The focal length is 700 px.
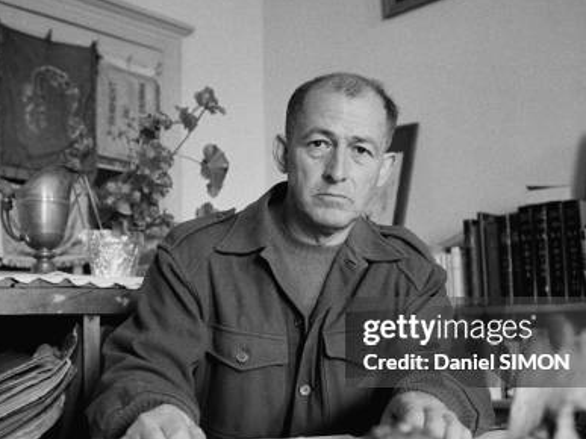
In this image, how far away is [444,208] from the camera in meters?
2.85

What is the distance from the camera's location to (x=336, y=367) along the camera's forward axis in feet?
4.95

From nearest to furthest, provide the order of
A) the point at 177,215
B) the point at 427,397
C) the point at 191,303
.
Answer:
the point at 427,397 < the point at 191,303 < the point at 177,215

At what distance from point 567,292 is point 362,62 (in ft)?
4.95

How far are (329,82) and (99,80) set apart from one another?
1658 millimetres

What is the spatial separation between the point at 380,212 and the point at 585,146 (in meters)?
0.87

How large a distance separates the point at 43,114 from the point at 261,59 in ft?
4.34

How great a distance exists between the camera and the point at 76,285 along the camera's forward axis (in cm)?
167

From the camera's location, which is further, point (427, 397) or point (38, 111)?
point (38, 111)

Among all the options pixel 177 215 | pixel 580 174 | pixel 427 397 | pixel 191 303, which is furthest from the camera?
pixel 177 215

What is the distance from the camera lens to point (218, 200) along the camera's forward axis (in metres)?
3.43

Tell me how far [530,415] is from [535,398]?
16mm

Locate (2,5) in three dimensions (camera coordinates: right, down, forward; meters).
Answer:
(-1.11, -0.82, 2.66)

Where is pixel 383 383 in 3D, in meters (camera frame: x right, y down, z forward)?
(0.20, 0.36, 1.54)

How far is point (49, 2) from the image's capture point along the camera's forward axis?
282cm

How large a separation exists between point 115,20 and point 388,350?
2.09m

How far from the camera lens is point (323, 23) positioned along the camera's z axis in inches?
135

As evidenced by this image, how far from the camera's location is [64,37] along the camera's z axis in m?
2.86

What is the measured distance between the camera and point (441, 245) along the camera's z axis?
2794 mm

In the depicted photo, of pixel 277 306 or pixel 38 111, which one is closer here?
pixel 277 306

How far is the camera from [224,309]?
1522 mm

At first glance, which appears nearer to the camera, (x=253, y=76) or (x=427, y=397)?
(x=427, y=397)

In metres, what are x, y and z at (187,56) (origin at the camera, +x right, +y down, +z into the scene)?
(-0.51, -0.78, 3.36)
